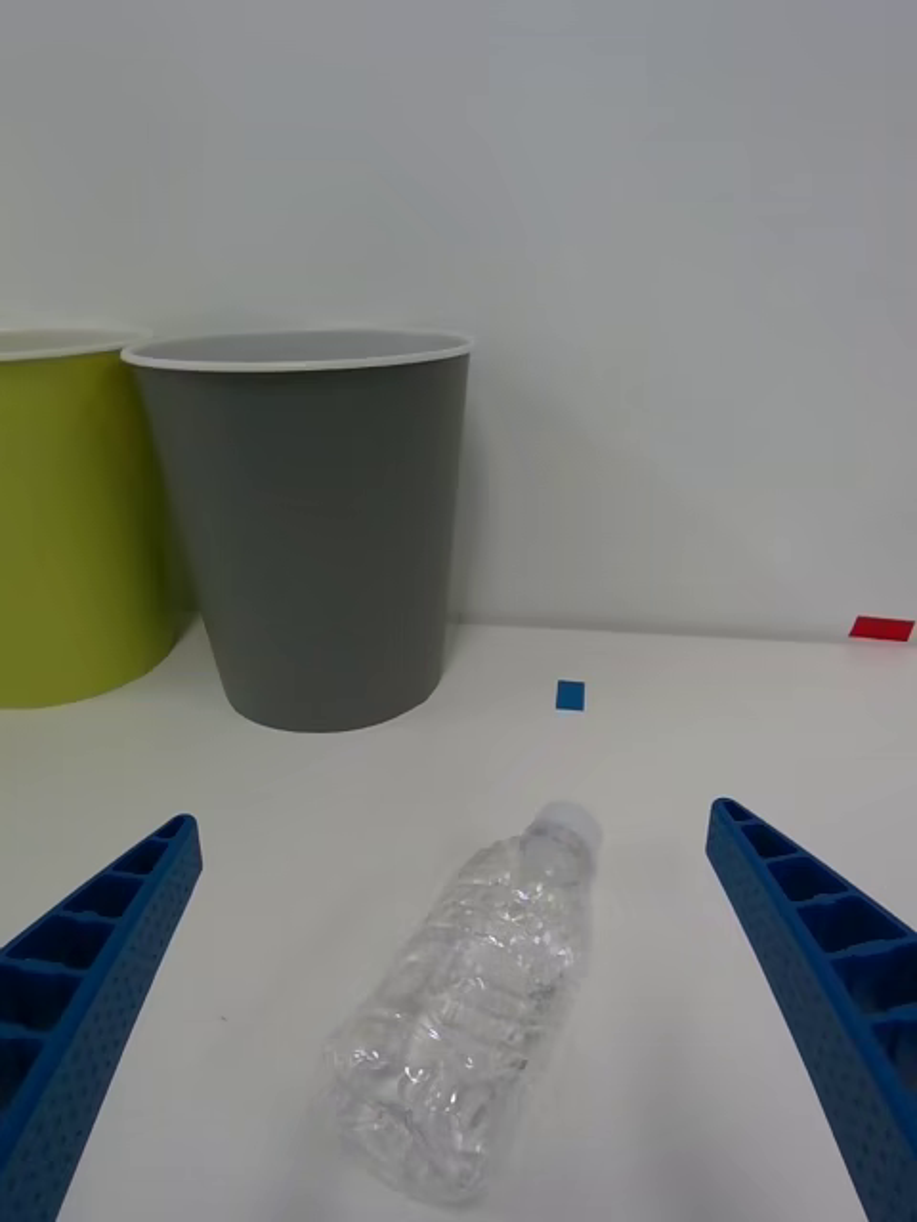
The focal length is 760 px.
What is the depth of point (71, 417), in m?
0.44
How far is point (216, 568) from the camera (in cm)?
43.9
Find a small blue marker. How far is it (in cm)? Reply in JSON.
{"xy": [568, 694], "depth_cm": 52.7}
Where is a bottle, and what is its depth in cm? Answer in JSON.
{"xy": [430, 1079], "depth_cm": 22.8}
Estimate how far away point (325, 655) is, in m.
0.46
